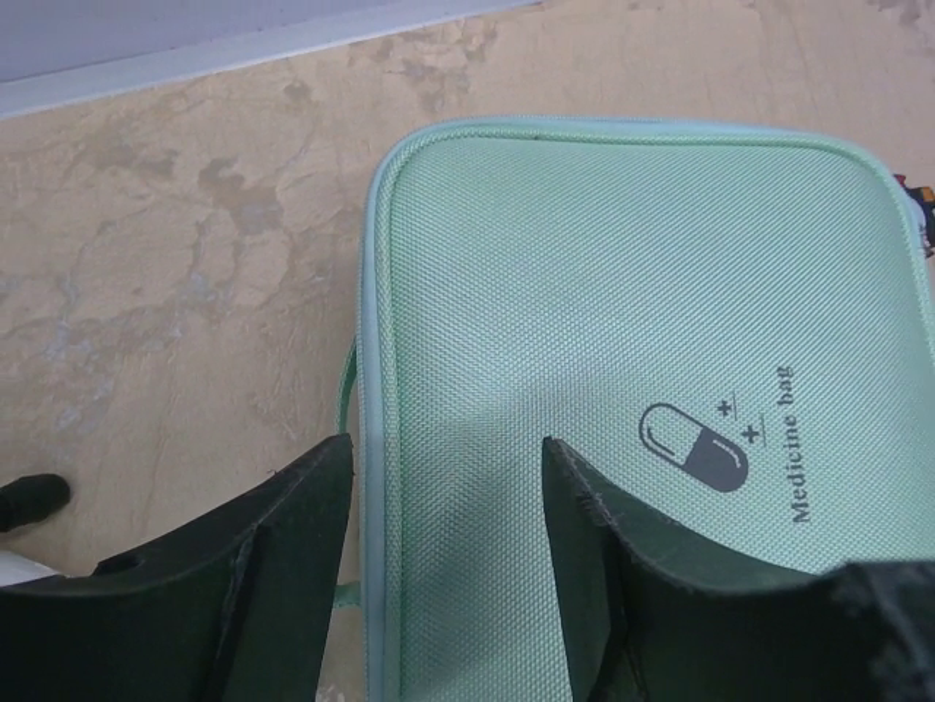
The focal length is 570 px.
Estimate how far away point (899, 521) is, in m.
0.19
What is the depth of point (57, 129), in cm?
27.7
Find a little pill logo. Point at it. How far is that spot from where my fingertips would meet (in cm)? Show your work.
Where the fingertips would meet: pixel (445, 450), depth ≈ 14.8 cm
Little pill logo: pixel (674, 435), depth ≈ 18.1 cm
Ahead = object depth − fingertip depth = 18.1 − 14.8 = 3.3 cm
Right of the fingertips ≈ 7.1 cm
Down from the fingertips ≈ 0.1 cm
Total distance = √(ahead² + right² + down²) = √(3.3² + 7.1² + 0.1²) = 7.8 cm
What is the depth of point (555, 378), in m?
0.18
